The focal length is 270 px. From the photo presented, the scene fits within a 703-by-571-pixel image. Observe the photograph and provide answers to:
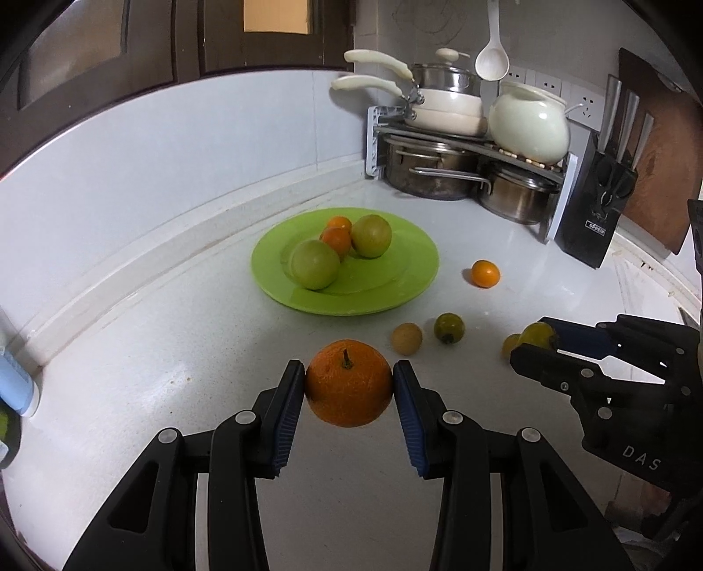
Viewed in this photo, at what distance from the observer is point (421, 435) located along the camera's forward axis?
2.85 inches

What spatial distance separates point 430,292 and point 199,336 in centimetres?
24.5

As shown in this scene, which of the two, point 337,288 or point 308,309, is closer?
point 308,309

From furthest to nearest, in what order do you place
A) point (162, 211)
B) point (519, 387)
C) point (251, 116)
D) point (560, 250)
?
point (560, 250) → point (251, 116) → point (162, 211) → point (519, 387)

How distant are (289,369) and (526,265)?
36.2cm

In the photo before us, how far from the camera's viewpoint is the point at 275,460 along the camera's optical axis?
0.213 ft

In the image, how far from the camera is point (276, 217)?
1.382 ft

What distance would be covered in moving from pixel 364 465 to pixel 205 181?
386 millimetres

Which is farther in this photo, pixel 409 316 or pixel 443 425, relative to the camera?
pixel 409 316

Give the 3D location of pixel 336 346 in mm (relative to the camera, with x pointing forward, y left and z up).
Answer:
(117, 5, -21)

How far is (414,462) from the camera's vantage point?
0.237 ft

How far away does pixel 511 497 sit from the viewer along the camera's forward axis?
4.8 cm

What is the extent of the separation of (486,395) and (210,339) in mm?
253

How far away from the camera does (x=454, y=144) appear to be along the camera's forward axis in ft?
1.259

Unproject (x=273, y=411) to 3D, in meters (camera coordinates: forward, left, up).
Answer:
(0.081, 0.025, -0.037)

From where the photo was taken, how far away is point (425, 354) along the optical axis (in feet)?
0.732

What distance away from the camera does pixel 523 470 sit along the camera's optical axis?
0.049m

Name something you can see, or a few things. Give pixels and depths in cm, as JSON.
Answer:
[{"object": "counter", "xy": [175, 351], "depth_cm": 22.2}, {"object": "orange", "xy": [349, 382], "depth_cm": 10.4}, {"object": "green plate", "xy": [395, 281], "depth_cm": 28.0}]
